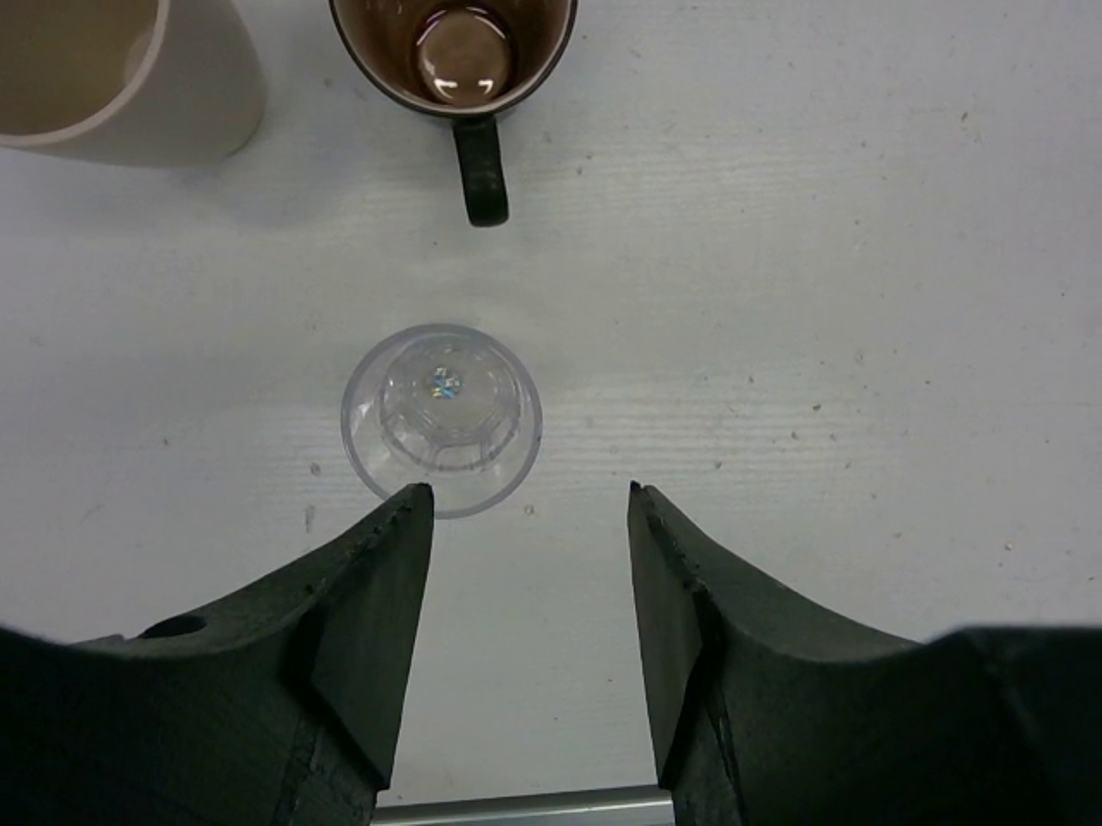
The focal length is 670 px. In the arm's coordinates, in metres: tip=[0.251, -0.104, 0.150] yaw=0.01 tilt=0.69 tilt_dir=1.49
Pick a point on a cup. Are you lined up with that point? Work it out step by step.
Cup: at (457, 61)
Going straight down, the gripper lands at: (512, 427)
Gap right in the image ≈ -0.020 m
Gap up in the image ≈ 0.142 m
Image right, in the arm's axes = (cos(yaw), sin(yaw)) = (cos(0.01), sin(0.01)) = (1.000, 0.010)
Image up, in the arm's axes = (-sin(yaw), cos(yaw)) = (-0.010, 1.000)
Move = gap right × image right + gap up × image up = -0.020 × (1.000, 0.010) + 0.142 × (-0.010, 1.000) = (-0.021, 0.142) m
New position = tip + move = (0.251, -0.104) + (-0.021, 0.142) = (0.230, 0.038) m
Distance to move = √((-0.021)² + 0.142²) = 0.144 m
Lined up (within 0.02 m)? 0.144 ≥ 0.02, so no
